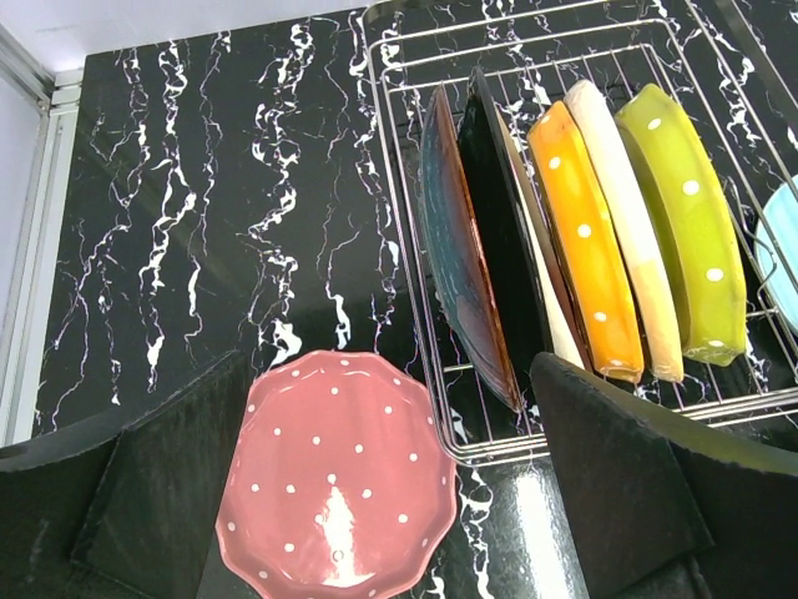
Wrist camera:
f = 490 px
With the gripper as reference, the orange plate at pixel <591, 261> sits to the right.
The fingertips would draw even with the orange plate at pixel <591, 261> after a forward move of 103 millimetres.
Measured from the fingertips, the green plate at pixel <686, 202> is 200 millimetres away.
From the end effector fingertips to the pink plate at pixel <339, 504> it is 273 millimetres.
